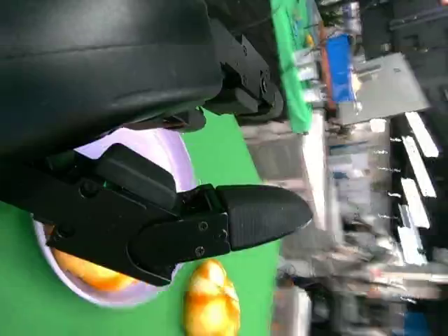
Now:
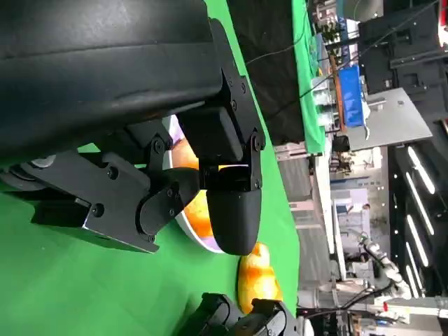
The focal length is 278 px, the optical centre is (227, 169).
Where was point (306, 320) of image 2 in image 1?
[302, 290]
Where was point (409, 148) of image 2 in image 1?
[407, 113]
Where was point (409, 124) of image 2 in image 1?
[405, 94]
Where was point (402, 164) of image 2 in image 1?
[403, 128]
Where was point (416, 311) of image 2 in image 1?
[409, 276]
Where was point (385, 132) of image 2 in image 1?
[378, 104]
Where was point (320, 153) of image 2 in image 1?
[307, 132]
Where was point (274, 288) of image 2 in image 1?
[224, 314]
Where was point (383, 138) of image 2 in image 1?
[376, 112]
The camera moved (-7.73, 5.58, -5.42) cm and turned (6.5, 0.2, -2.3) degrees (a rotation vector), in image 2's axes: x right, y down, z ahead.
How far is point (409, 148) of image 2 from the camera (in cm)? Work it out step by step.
In image 1: (407, 113)
Lens distortion: small
Corrected for the turn = (407, 113) rotated by (-6.5, -0.2, 2.3) degrees = (404, 152)
Disparity in x = 404 − 409 = -5 px, too small to triangulate
Depth by eye ≈ 426.7 cm
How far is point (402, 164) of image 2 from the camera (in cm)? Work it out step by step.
In image 1: (403, 128)
Lens distortion: small
Corrected for the turn = (403, 128) rotated by (-6.5, -0.2, 2.3) degrees = (401, 167)
Disparity in y = 167 − 164 = 3 px, too small to triangulate
Depth by eye ≈ 435.0 cm
